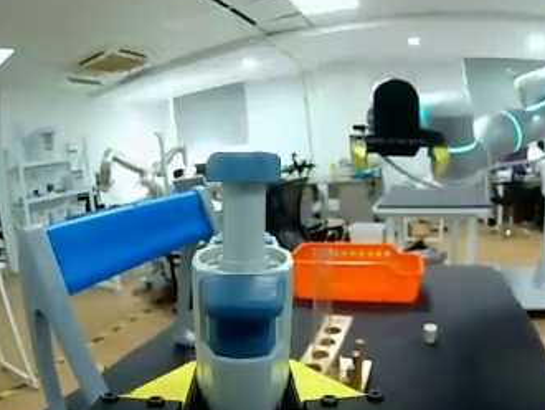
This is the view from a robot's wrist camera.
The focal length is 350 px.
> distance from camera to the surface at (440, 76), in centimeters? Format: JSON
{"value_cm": 473.1}
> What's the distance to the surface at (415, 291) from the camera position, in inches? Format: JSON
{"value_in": 25.9}
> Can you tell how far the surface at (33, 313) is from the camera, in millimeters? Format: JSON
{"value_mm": 268}
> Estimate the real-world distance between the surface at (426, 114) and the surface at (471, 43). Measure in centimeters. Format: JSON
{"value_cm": 466.2}
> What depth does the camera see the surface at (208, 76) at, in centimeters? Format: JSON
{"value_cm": 530.6}
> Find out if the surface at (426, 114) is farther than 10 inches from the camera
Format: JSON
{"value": true}
